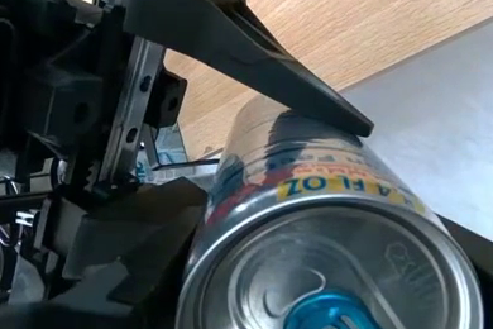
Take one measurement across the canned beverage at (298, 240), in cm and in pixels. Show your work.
Physical size: about 4.4 cm
Endpoints: (195, 240), (455, 242)
Size in pixels = sqrt((455 - 195)^2 + (242 - 240)^2) = 260 px
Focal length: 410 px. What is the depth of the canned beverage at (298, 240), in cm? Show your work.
Depth = focal length * physical size / size in pixels = 410 * 4.4 / 260 = 6.9 cm
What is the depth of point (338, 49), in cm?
23.6
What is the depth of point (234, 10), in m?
0.12
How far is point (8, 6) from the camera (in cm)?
10.8
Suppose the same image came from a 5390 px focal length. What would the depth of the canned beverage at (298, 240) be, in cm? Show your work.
Depth = focal length * physical size / size in pixels = 5390 * 4.4 / 260 = 91.2 cm
